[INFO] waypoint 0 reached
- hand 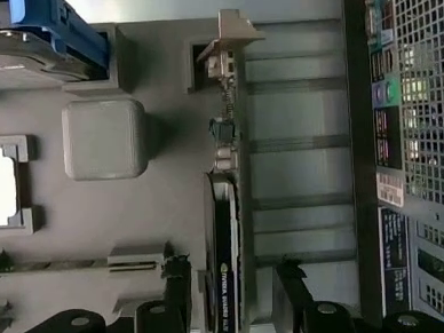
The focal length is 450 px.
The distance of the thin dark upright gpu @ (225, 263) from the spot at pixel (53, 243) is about 13 centimeters.
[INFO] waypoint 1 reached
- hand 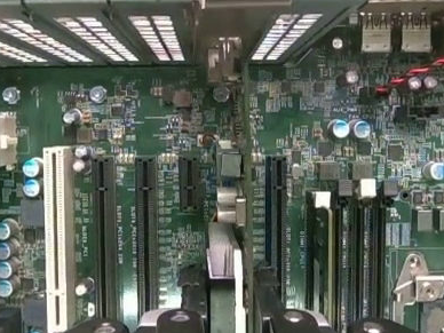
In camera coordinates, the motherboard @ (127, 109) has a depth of 21 centimeters.
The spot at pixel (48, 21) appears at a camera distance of 12 centimeters.
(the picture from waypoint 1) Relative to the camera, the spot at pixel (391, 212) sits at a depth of 22 centimeters.
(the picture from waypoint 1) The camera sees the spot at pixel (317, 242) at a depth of 21 centimeters.
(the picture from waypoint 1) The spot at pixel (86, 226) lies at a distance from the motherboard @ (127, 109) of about 6 centimeters.
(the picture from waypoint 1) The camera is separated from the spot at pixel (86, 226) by 22 centimeters.
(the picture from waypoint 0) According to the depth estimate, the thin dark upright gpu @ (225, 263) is 23 centimeters from the camera.
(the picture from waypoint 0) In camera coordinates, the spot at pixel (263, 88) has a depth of 31 centimeters.
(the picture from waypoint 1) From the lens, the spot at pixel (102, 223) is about 22 centimeters away.
